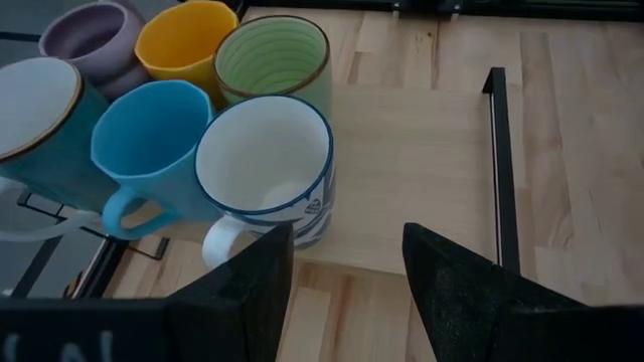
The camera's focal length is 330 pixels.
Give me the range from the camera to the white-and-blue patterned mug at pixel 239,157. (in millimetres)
approximately 210 mm

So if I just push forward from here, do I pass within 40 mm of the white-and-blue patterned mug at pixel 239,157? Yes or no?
no

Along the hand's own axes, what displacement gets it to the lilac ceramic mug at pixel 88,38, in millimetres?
left: 221 mm, up: 79 mm, forward: 216 mm

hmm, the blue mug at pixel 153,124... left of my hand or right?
left

